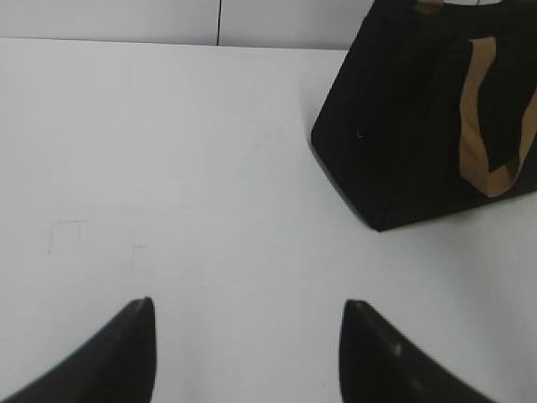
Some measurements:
Query: Robot, how far forward along the tool axis is the bag located at (423, 132) from your fingertips (centimetres)? Number only.
Result: 28.4
Query: Relative to the TCP, is the bag located at (423, 132) off to the right? (yes/no)
Result: Yes.
